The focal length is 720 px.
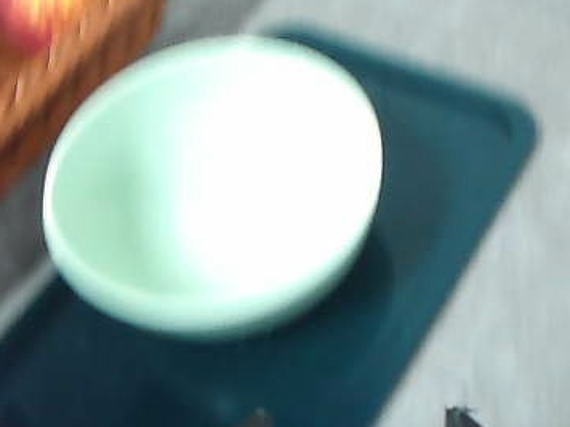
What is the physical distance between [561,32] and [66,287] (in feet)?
0.914

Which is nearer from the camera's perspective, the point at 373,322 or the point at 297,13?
the point at 373,322

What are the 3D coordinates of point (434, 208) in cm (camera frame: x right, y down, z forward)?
(6.9, -0.2, 32.8)

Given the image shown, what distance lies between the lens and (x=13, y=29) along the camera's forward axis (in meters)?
0.375

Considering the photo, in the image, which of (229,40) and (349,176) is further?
(229,40)

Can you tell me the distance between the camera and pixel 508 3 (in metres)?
0.396

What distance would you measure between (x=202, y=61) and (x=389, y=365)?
0.495 feet

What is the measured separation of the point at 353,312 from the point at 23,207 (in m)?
0.175

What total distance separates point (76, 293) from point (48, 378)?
4.0 centimetres

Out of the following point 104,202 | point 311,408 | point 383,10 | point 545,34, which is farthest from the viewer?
point 383,10

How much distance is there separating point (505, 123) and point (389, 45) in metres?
0.083

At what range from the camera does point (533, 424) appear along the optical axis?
27.1 cm

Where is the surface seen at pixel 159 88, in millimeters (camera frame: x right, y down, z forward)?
(-53, -53, 319)

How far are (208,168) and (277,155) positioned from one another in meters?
0.032

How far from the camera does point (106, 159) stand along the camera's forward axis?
1.024 ft

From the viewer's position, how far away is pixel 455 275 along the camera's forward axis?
0.999 feet

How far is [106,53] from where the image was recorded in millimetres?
380

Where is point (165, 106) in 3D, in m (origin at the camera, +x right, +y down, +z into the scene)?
(-0.051, -0.046, 0.323)

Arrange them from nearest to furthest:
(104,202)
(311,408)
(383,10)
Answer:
(311,408)
(104,202)
(383,10)

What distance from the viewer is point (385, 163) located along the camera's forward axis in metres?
0.347

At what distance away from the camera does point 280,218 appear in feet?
1.073

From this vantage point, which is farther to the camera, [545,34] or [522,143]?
[545,34]

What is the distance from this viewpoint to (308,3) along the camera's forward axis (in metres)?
0.420
